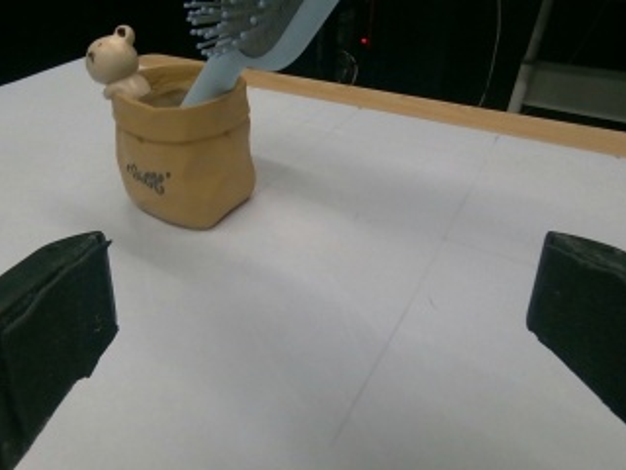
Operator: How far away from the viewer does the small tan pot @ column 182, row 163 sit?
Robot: 0.222 meters
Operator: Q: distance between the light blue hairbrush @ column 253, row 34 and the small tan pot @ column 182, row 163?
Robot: 0.080 meters
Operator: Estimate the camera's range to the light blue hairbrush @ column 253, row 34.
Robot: 0.172 meters
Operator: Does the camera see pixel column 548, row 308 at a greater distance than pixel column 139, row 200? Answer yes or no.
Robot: no
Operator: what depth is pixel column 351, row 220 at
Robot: 0.258 meters
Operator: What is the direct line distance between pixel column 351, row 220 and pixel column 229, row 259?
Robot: 0.077 meters
